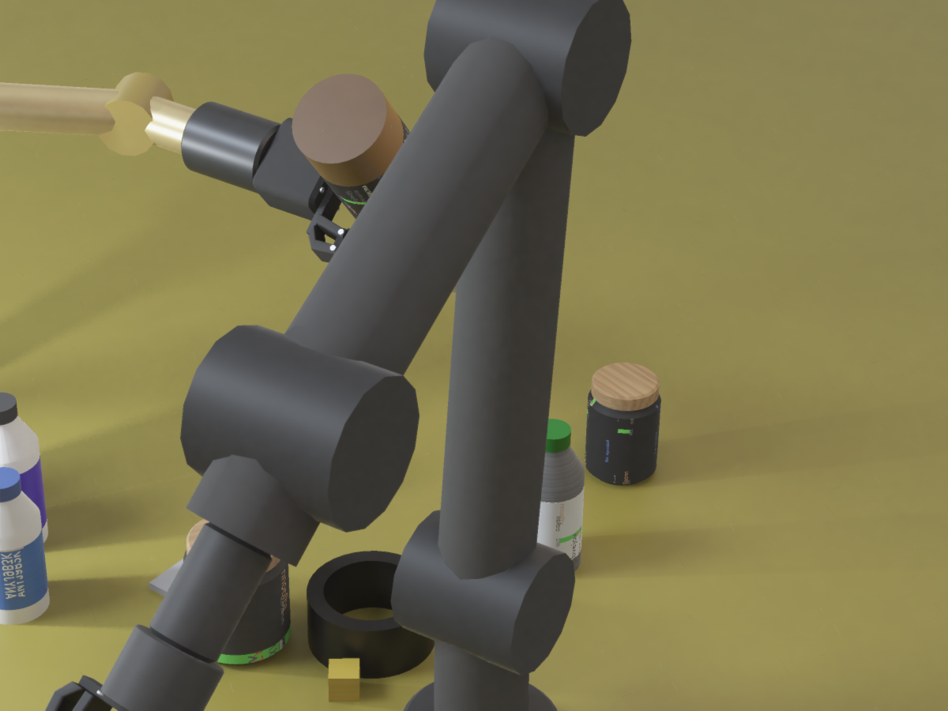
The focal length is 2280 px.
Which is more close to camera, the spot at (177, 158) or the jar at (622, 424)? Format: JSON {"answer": "jar at (622, 424)"}
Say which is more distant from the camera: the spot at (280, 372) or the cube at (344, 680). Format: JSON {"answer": "cube at (344, 680)"}
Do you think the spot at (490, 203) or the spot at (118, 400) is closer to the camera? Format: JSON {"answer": "spot at (490, 203)"}
